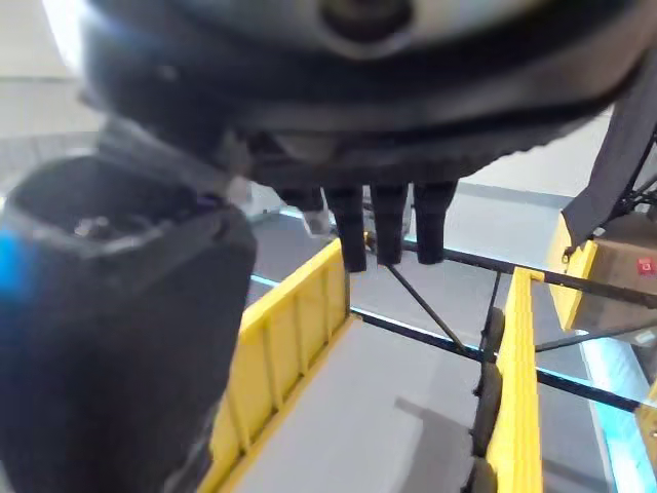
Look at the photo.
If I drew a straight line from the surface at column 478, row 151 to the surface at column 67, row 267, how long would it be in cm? 7.8 cm.
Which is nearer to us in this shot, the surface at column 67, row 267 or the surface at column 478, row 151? The surface at column 67, row 267.
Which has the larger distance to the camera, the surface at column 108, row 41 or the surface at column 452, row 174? The surface at column 452, row 174.
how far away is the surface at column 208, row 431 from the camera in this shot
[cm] 7.0 cm.
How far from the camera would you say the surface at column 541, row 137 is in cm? 7.1 cm.
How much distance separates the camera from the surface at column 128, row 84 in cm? 5.6 cm.
